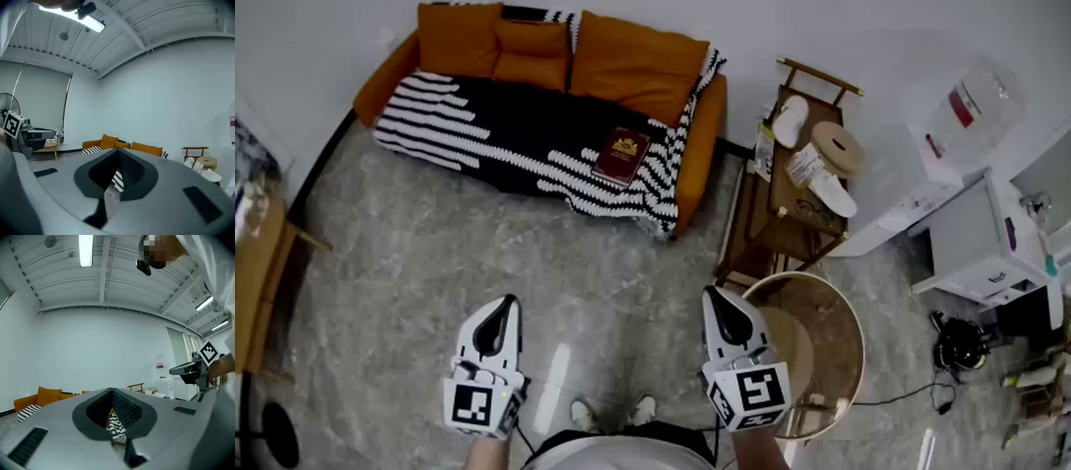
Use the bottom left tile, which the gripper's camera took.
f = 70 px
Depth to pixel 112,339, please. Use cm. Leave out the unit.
157.3
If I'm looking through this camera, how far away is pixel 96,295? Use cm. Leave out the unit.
150.9
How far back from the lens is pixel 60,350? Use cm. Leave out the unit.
122.0
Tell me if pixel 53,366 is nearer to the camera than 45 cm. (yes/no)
no
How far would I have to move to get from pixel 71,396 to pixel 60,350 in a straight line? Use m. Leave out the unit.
0.976
